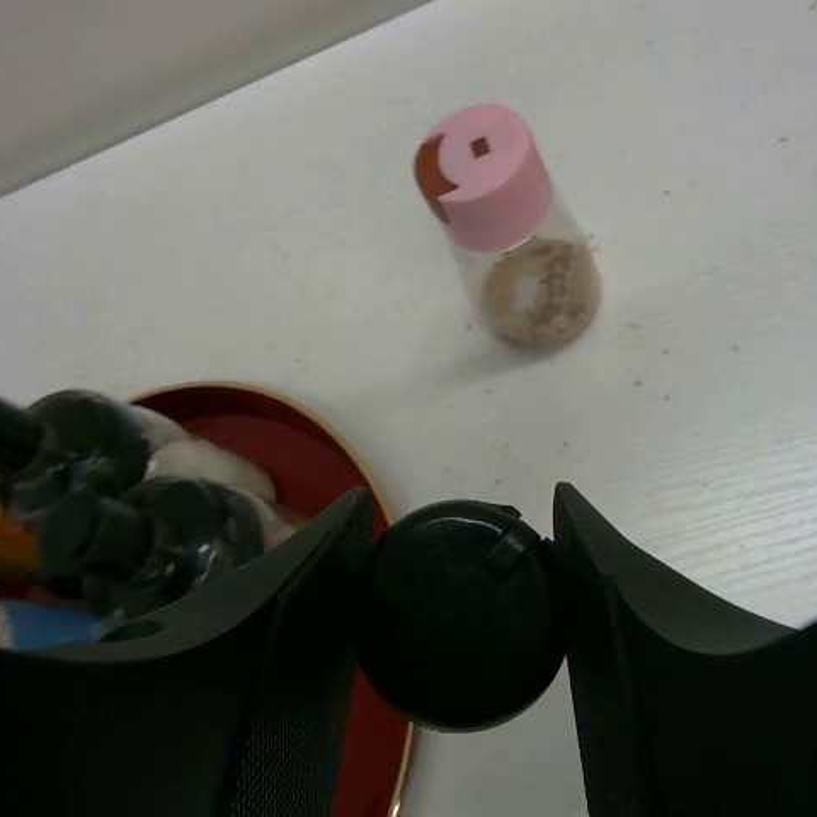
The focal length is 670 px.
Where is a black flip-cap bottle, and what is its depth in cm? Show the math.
Position in the image: (457, 634)
Opposite edges: (435, 504), (472, 728)
Apparent size = √((472 − 435)² + (728 − 504)²) = 227 px
Actual size ≈ 3.9 cm
Distance = focal length × actual size / apparent size = 670 × 3.9 / 227 = 11.5 cm
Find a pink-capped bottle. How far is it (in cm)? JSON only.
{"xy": [525, 259], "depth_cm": 27.4}
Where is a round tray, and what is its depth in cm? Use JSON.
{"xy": [256, 424], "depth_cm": 36.7}
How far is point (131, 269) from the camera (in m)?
0.461
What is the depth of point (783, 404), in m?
0.284
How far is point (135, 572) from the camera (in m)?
0.207
